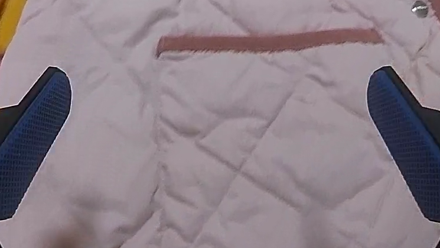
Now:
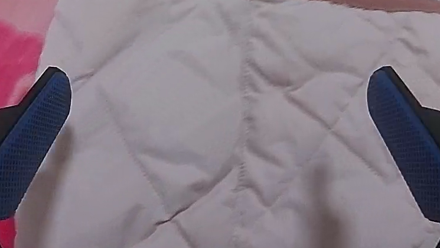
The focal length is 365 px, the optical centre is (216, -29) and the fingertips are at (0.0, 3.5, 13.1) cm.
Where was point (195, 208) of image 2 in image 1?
[125, 247]
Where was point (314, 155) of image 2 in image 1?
[225, 195]
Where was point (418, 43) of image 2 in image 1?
[329, 76]
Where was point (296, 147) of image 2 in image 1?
[207, 190]
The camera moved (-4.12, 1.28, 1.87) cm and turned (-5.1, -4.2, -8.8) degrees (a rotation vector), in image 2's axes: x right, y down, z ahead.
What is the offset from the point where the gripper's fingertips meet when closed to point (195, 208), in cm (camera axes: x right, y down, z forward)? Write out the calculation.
Match in image 1: (125, 247)
Lens distortion: too large to triangulate
Depth by eye ≈ 12.0 cm
Right of the camera ≈ -0.8 cm
Down from the camera ≈ 9.2 cm
Offset = (right, down, depth) − fingertips = (-0.8, 9.2, 12.0) − (0.0, 3.5, 13.1) = (-0.8, 5.7, -1.1) cm
Between the fingers? no
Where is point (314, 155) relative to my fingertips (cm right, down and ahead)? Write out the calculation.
Match in image 1: (225, 195)
Lens distortion: too large to triangulate
Depth by eye ≈ 13.9 cm
Right of the camera ≈ 4.2 cm
Down from the camera ≈ 7.9 cm
Offset = (right, down, depth) − fingertips = (4.2, 7.9, 13.9) − (0.0, 3.5, 13.1) = (4.2, 4.4, 0.8) cm
Between the fingers? no
